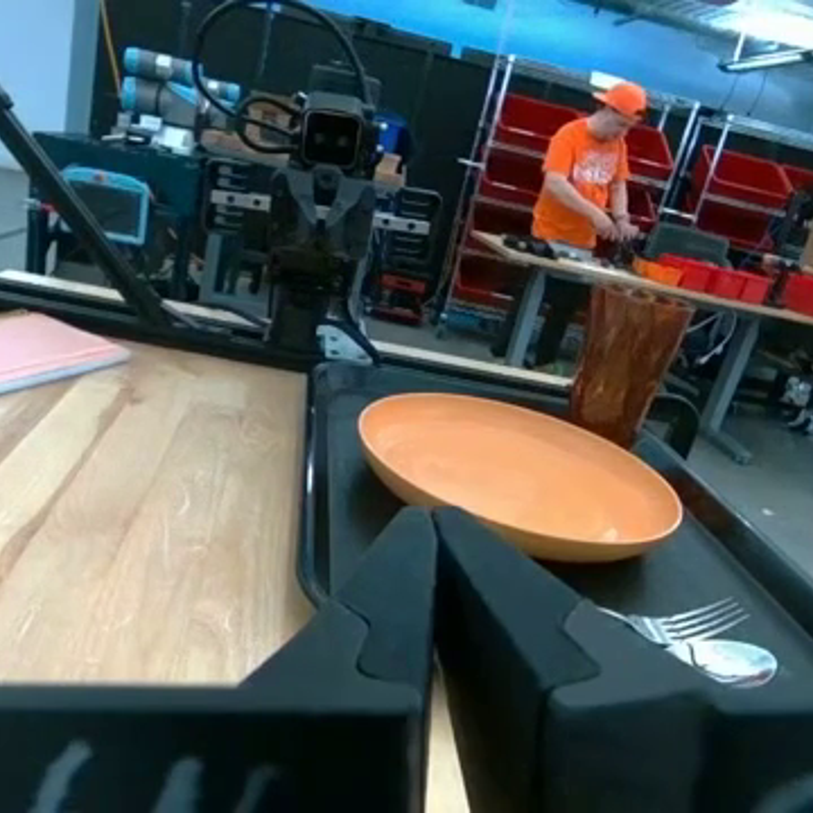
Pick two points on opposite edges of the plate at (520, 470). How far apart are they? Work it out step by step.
Physical span ≈ 23.3 cm
Edge pixels: (363, 411), (666, 536)
Apparent span = √((666 − 363)² + (536 − 411)²) = 328 px
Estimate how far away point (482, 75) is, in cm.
373.7
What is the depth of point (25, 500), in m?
0.42
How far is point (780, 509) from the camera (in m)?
2.83
